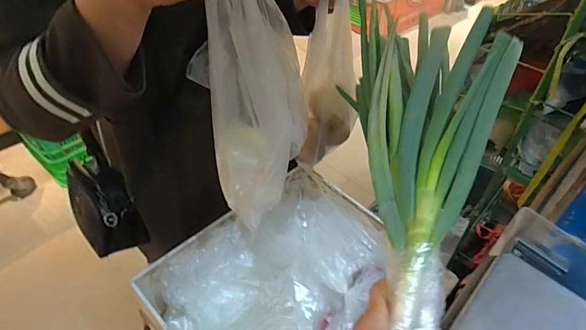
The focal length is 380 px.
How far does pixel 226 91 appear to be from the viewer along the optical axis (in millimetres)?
460

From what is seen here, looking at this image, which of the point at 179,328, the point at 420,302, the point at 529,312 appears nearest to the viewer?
the point at 420,302

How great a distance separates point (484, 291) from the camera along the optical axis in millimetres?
477

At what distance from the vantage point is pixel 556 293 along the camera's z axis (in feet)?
1.561

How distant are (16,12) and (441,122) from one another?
499 mm

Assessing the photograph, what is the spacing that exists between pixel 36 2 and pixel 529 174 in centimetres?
84.6

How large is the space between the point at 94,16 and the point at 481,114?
0.406m

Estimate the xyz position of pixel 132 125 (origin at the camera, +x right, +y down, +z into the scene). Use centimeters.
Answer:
(-24.4, -6.4, 63.7)

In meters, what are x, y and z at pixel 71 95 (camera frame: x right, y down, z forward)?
(-0.234, -0.077, 0.448)

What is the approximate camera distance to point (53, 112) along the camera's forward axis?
0.471 metres

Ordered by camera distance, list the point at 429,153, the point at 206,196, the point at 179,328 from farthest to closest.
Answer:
the point at 206,196 > the point at 179,328 > the point at 429,153

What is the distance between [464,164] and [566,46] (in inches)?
13.17

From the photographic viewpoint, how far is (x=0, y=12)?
48.1 centimetres

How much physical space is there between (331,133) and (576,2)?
48.2cm

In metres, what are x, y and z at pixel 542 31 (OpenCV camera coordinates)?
(0.424, -0.226, 0.588)

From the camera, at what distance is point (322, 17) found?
0.682 meters

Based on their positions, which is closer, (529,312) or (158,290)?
(529,312)

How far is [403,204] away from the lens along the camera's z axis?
39.2 centimetres

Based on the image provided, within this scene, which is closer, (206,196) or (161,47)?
(161,47)

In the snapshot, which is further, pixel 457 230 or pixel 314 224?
pixel 457 230

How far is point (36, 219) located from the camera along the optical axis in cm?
205.2

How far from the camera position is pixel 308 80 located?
2.419 feet

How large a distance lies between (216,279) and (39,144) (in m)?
1.588
